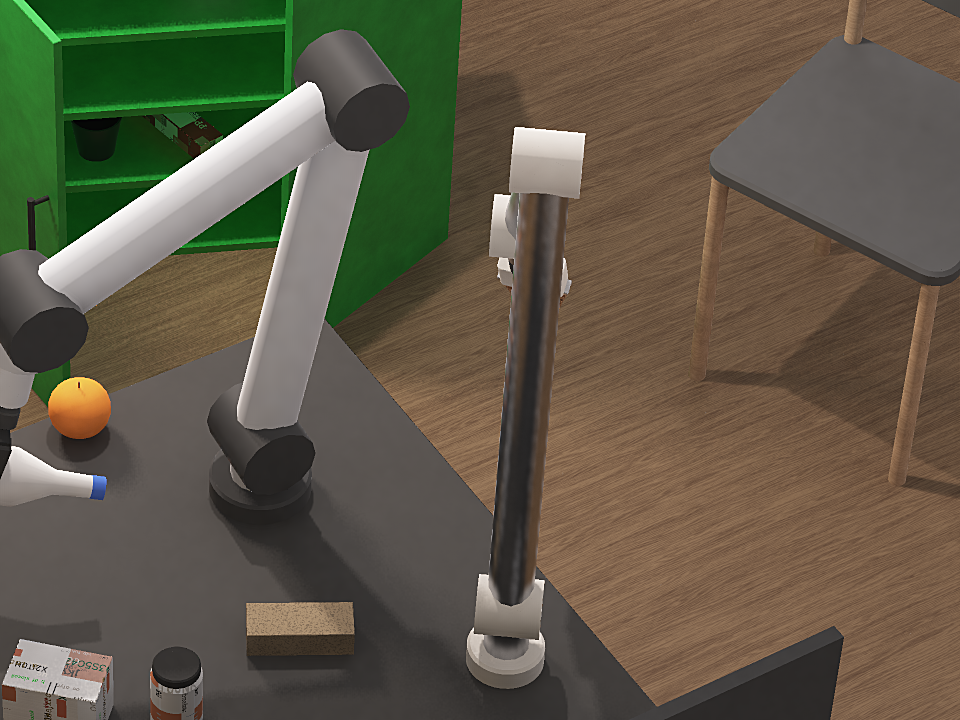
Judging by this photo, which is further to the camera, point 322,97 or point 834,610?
point 834,610

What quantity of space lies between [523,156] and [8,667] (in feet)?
3.29

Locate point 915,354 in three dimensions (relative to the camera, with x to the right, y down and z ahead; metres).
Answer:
(0.667, -0.008, 6.301)

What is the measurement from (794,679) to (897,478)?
5.816ft

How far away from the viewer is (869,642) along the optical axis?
625.7 cm

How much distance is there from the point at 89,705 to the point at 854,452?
1854mm

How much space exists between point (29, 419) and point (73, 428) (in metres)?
1.05

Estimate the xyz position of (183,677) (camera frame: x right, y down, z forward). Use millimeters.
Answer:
(-366, 391, 5071)

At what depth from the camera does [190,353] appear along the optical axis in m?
6.63

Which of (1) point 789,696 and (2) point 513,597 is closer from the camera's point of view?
(1) point 789,696

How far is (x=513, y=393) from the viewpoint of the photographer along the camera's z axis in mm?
4975

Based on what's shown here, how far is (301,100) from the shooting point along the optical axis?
16.445 feet

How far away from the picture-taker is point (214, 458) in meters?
5.45

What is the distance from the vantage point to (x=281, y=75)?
6642 mm

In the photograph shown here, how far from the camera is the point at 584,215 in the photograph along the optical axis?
6921mm

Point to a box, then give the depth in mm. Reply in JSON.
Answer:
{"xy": [300, 628], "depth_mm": 5234}

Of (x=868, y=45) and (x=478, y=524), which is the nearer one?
(x=478, y=524)

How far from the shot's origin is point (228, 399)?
5380 mm
